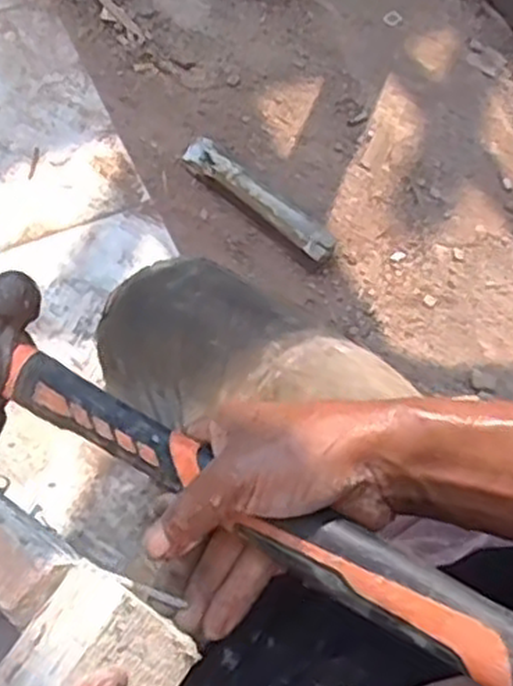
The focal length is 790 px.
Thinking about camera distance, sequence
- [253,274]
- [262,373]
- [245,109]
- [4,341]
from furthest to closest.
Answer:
[245,109] → [253,274] → [262,373] → [4,341]

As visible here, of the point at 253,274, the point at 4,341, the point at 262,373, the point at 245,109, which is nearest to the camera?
the point at 4,341

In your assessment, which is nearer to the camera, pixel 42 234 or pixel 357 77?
pixel 42 234

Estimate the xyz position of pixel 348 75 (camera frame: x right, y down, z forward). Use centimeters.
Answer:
(12.5, -36.2, 104.9)

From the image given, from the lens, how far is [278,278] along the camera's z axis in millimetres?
906

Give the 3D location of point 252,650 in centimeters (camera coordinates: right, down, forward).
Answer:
(-0.3, 17.7, 46.9)

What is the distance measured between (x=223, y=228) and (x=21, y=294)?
0.506 metres

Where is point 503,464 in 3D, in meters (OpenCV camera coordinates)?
(0.114, 0.055, 0.370)

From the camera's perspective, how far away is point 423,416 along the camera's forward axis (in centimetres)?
37.3

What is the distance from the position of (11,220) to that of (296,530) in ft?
2.132

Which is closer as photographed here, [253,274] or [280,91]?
[253,274]

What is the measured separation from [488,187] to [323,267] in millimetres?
253

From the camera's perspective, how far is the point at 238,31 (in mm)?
1066

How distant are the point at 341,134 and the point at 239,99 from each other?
0.141 m

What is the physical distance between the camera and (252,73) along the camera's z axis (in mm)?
1038

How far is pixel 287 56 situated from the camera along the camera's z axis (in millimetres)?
1056

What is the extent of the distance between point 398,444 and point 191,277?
0.256 metres

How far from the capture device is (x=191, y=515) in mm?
381

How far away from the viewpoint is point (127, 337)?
0.568m

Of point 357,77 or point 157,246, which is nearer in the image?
point 157,246

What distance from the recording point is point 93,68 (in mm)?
1012

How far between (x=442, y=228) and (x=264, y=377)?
1.715ft

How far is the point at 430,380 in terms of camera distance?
34.29 inches
